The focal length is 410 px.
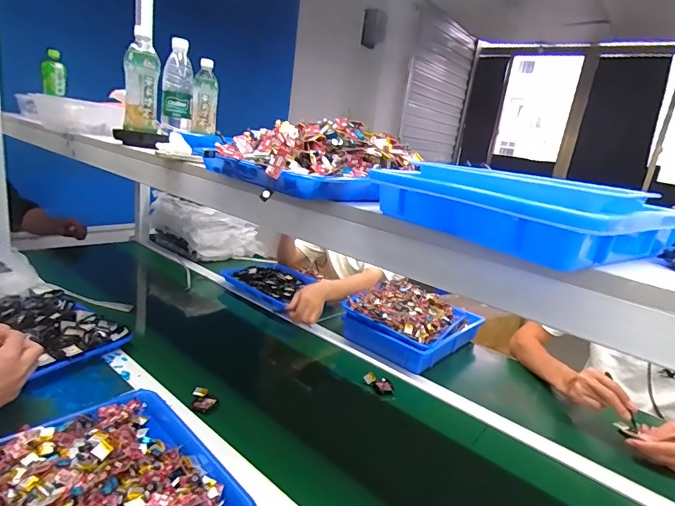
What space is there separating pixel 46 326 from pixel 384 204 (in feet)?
2.545

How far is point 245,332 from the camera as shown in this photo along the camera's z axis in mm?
2005

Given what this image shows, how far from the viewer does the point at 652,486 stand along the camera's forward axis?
729 millimetres

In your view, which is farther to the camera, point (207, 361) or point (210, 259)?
point (207, 361)

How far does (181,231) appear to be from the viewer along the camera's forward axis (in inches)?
52.00

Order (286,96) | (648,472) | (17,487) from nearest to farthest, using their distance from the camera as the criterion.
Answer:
(17,487) < (648,472) < (286,96)

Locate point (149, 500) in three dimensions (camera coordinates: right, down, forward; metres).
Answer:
(-0.218, 0.288, 0.482)

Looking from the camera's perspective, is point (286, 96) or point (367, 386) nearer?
point (367, 386)

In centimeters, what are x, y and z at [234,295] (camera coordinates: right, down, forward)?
(-28.8, 12.0, 115.9)

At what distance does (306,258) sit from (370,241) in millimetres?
1018

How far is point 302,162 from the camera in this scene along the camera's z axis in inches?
18.23

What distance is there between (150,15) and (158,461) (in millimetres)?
1315

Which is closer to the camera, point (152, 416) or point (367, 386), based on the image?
point (152, 416)

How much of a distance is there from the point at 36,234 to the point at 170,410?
143.8 centimetres

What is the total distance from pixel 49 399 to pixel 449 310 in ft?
2.876

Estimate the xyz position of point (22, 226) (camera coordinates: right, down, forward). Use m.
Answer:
(-1.238, -0.106, 1.630)

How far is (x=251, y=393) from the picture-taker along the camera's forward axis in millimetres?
2089

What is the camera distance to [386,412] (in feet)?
3.945

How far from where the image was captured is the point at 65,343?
81.5 centimetres

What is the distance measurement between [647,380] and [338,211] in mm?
882

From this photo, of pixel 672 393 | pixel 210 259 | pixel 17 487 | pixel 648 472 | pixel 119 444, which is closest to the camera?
pixel 17 487

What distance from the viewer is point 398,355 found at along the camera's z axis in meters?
0.943

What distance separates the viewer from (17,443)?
0.548 meters
